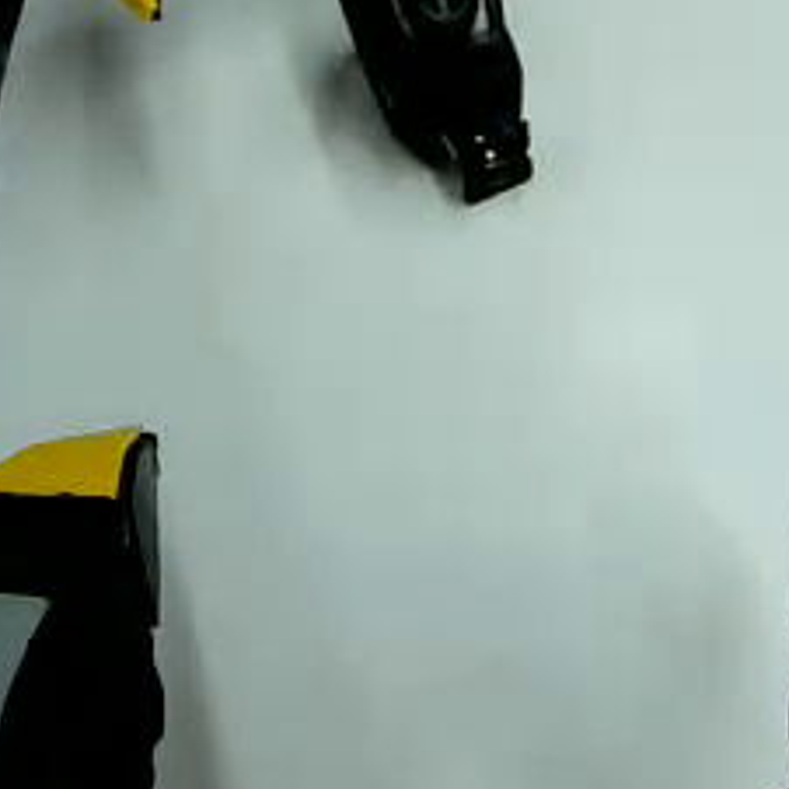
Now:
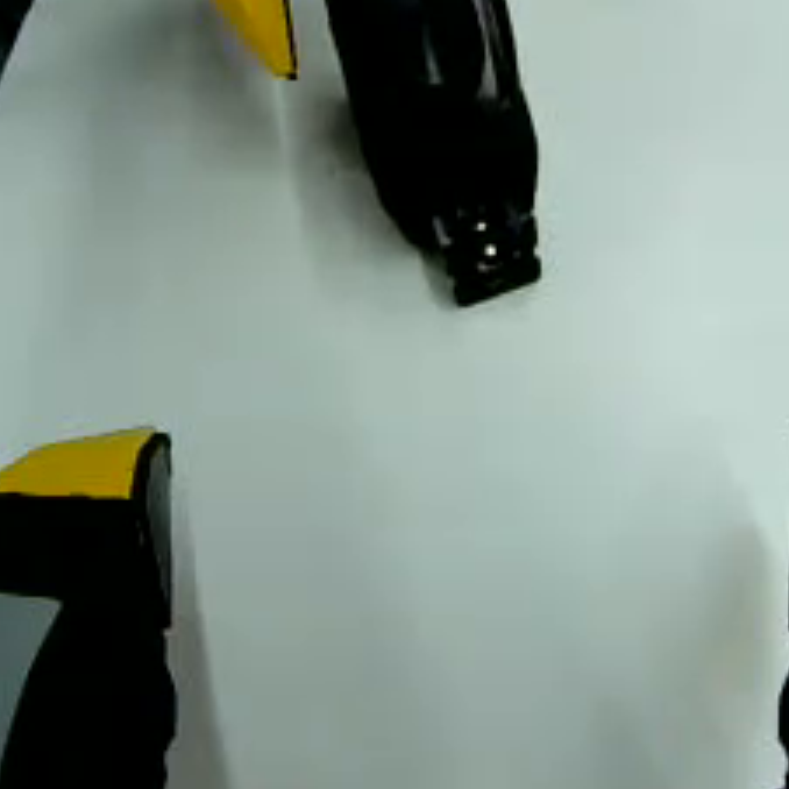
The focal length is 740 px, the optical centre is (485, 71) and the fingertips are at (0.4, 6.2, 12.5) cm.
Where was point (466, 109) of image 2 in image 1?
[462, 42]
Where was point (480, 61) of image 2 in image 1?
[474, 1]
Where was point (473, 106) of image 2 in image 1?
[469, 39]
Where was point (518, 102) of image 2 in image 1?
[504, 36]
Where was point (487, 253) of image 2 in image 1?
[487, 156]
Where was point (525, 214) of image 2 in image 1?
[517, 125]
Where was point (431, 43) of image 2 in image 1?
out of view
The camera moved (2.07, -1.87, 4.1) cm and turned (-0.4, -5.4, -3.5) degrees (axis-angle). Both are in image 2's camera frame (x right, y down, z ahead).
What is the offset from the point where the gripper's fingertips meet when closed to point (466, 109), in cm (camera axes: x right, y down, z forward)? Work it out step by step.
Match in image 1: (462, 42)
Lens distortion: small
Corrected for the turn = (462, 42) rotated by (0.4, 5.4, 3.5) degrees = (534, 38)
Shift in y = 38 - 109 = -71 px
Pixels from centre = 38 - 71 = -33 px
Depth = (focal length * move down - pixels from centre * move ahead) / shift = (740 * (-1.87) - (-33) * 4.1) / (-71) = (-1383.8 - (-135.3)) / (-71) = -1248.5 / (-71) = 17.6 cm
Right of the camera = (x - centre x) * depth / focal length = (466 - 485) * 17.6 / 740 = -0.5 cm
Down from the camera = (y - centre y) * depth / focal length = (109 - 71) * 17.6 / 740 = 0.9 cm
From the fingertips = (right, down, depth) - fingertips = (-0.5, 0.9, 17.6) - (0.4, 6.2, 12.5) = (-0.9, -5.3, 5.1) cm
Between the fingers? no
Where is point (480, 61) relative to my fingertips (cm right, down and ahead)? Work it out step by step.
Match in image 1: (474, 1)
Lens distortion: small
Corrected for the turn = (474, 1) rotated by (0.4, 5.4, 3.5) degrees = (548, -3)
Shift in x = 548 - 480 = 68 px
Pixels from centre = 548 - 485 = 63 px
Depth = (focal length * move right - pixels from centre * move ahead) / shift = (740 * 2.07 - 63 * 4.1) / 68 = (1531.8 - 258.3) / 68 = 1273.5 / 68 = 18.7 cm
Right of the camera = (x - centre x) * depth / focal length = (480 - 485) * 18.7 / 740 = -0.1 cm
Down from the camera = (y - centre y) * depth / focal length = (61 - 71) * 18.7 / 740 = -0.3 cm
From the fingertips = (right, down, depth) - fingertips = (-0.1, -0.3, 18.7) - (0.4, 6.2, 12.5) = (-0.5, -6.5, 6.2) cm
Between the fingers? no
